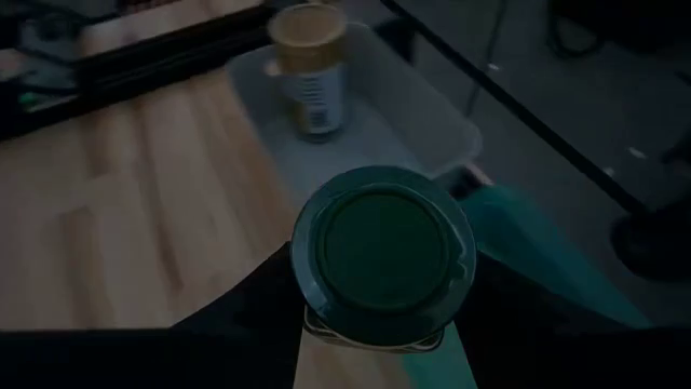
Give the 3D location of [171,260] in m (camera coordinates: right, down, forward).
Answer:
(-0.148, 0.054, 0.294)

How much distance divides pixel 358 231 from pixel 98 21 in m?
0.603

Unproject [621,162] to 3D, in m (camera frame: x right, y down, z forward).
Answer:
(1.104, -0.135, 1.405)

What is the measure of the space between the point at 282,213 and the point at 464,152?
0.163 metres

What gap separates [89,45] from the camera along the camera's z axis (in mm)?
465

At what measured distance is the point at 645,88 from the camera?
1.641 m

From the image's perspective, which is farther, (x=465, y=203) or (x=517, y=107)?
(x=517, y=107)

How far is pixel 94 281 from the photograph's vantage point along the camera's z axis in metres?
0.285

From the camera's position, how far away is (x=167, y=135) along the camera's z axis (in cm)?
37.6

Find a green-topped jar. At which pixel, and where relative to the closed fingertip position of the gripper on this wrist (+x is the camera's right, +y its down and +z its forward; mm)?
(384, 254), offset (-2, -5, -26)

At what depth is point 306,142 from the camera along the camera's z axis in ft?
1.181

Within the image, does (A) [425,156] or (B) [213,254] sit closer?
(B) [213,254]

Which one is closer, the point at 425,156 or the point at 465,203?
the point at 465,203

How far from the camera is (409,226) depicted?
0.085 meters

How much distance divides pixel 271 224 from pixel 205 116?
0.547 feet

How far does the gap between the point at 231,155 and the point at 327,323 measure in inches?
12.16

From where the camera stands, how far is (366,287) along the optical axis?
8.1cm

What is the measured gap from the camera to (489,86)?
1.671m
